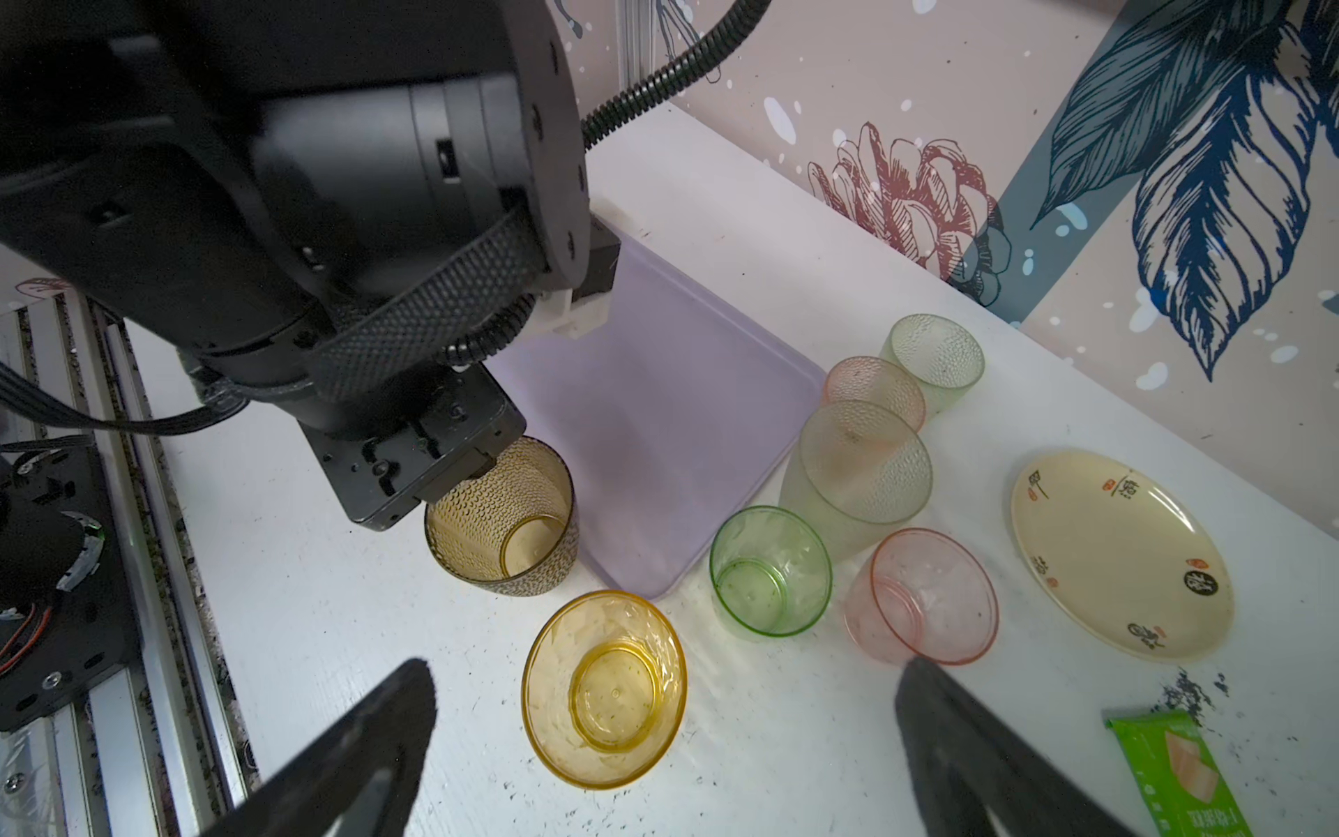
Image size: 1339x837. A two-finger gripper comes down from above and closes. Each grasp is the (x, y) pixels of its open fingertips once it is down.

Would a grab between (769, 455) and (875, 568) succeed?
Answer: Yes

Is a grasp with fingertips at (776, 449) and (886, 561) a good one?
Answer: Yes

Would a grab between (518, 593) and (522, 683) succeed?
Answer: No

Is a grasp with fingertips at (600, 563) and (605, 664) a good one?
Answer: Yes

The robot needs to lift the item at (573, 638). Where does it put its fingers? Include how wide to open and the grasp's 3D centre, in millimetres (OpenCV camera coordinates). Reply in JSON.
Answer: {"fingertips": [[534, 781], [587, 725]], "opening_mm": 34, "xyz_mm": [-56, 168, 246]}

